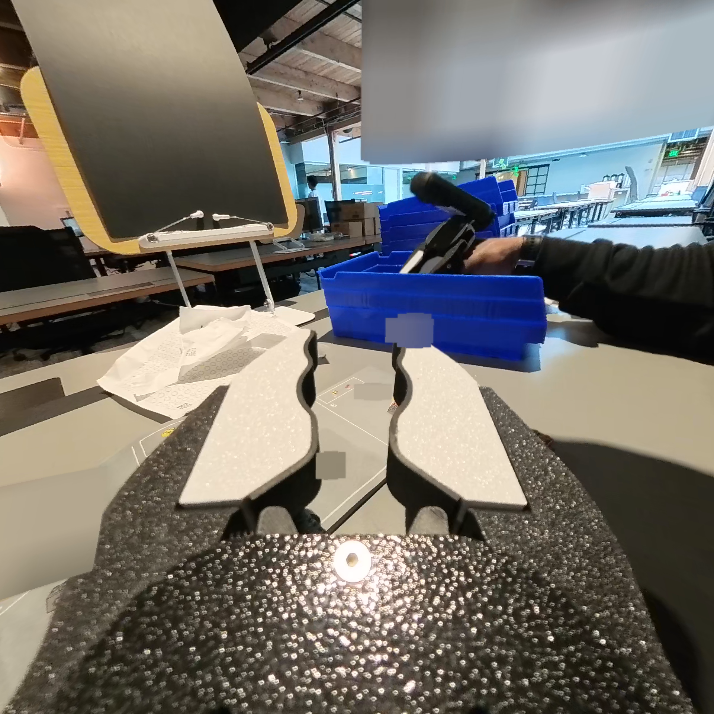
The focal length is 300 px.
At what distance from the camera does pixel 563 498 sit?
0.205ft

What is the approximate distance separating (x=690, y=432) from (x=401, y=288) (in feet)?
0.96

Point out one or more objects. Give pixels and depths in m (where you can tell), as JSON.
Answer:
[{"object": "bin", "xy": [483, 305], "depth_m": 0.345}, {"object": "grey instruction sheet", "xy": [347, 425], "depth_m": 0.269}, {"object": "wire stand", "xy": [208, 236]}]

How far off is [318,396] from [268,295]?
346mm

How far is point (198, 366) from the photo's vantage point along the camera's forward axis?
33.8 cm

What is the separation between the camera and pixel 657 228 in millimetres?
1793

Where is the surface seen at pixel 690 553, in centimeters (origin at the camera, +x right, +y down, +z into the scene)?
(17.8, 10.5, 16.0)

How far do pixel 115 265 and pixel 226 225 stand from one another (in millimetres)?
3804

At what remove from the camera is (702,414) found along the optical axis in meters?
0.26

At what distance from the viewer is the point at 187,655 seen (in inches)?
1.56

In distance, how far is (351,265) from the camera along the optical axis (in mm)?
511

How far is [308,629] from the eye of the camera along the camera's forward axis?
0.04m

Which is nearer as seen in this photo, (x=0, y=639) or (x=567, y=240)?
(x=0, y=639)

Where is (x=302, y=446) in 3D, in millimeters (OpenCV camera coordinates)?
(-13, 22, 73)

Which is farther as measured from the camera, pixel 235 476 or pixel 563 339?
pixel 563 339

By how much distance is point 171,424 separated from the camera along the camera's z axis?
0.22 meters

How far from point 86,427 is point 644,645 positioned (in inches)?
15.84
